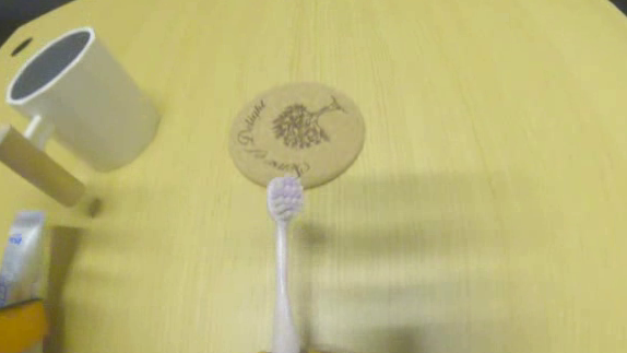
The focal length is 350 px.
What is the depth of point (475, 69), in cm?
23.5
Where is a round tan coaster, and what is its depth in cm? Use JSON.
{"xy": [296, 128], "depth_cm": 23.8}
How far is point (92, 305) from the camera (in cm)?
21.5
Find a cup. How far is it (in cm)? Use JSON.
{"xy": [82, 103], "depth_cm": 19.2}
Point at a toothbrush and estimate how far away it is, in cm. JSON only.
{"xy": [286, 188], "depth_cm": 16.3}
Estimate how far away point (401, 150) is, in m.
0.218
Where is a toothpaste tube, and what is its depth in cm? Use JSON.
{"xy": [24, 256], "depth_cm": 18.0}
